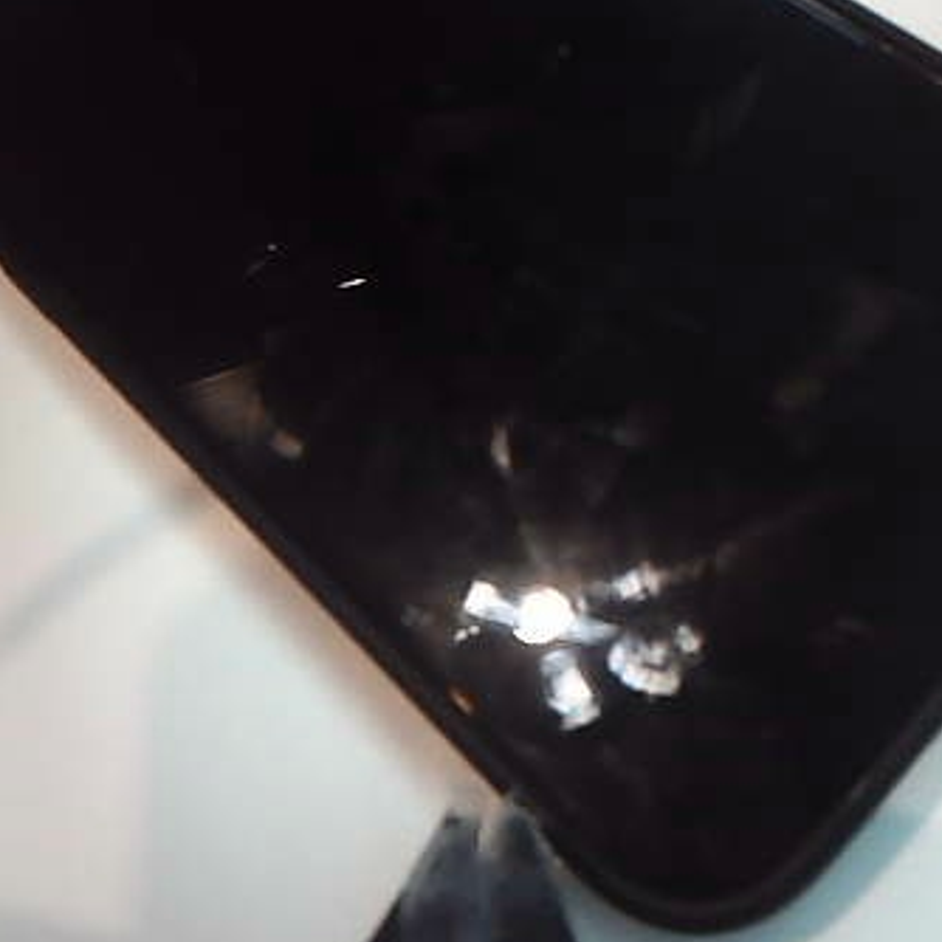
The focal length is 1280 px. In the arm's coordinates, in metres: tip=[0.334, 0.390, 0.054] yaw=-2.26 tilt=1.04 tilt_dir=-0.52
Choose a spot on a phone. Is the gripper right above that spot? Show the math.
Phone: pixel (528, 306)
Going straight down, the gripper lands at: (549, 849)
Error right in the picture: about -0.004 m
Error up in the picture: about 0.051 m
Picture right, in the arm's axes = (cos(yaw), sin(yaw)) = (cos(-2.26), sin(-2.26)) = (-0.636, -0.772)
Picture up, in the arm's axes = (-sin(yaw), cos(yaw)) = (0.772, -0.636)
Move = error right * picture right + error up * picture up = -0.004 * (-0.636, -0.772) + 0.051 * (0.772, -0.636) = (0.042, -0.029) m
Target = tip + move = (0.334, 0.390) + (0.042, -0.029) = (0.376, 0.361) m
Distance to move = sqrt(0.042^2 + (-0.029)^2) = 0.051 m
Lined up (within 0.02 m)? 0.051 >= 0.02, so no
